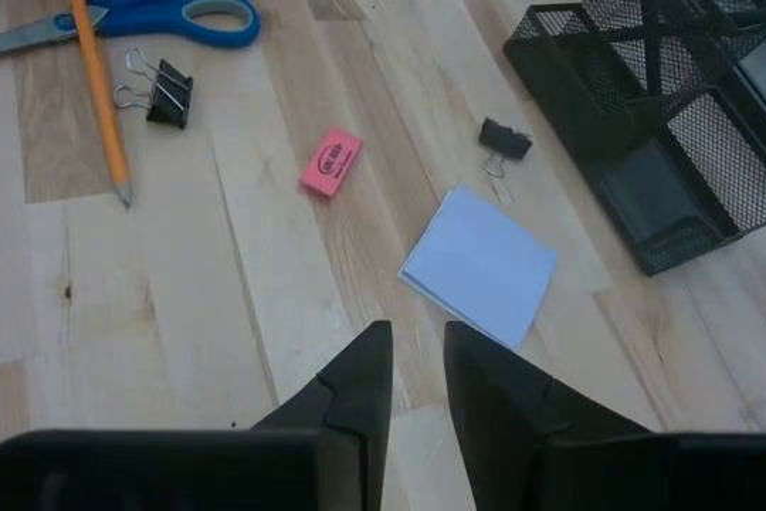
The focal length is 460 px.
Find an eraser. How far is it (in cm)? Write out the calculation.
Pixel: (325, 172)
Opposite edges: (314, 152), (348, 170)
Span in pixels = √((348 − 314)² + (170 − 152)²) = 38 px
Real span ≈ 2.2 cm
Depth = focal length × real span ÷ span in pixels = 460 × 2.2 ÷ 38 = 26.6 cm
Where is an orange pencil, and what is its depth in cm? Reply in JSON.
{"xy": [114, 148], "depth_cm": 23.6}
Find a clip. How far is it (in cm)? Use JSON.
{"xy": [170, 92], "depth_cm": 25.0}
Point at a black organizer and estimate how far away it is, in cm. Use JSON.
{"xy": [622, 61], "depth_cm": 33.2}
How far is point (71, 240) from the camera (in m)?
0.21
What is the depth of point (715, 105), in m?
0.33
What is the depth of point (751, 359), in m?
0.30
